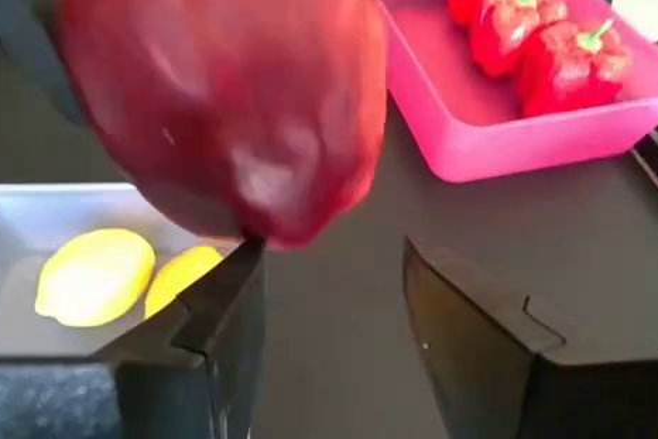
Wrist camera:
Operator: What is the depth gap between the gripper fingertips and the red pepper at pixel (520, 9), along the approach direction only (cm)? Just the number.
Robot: 30.4
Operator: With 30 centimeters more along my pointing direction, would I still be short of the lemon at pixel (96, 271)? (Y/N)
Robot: N
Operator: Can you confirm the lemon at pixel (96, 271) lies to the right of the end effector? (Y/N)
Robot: N
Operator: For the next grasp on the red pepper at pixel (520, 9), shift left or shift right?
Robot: right
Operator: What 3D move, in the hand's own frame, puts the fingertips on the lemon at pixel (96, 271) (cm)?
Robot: 11.6 to the left / 8.1 down / 12.9 forward
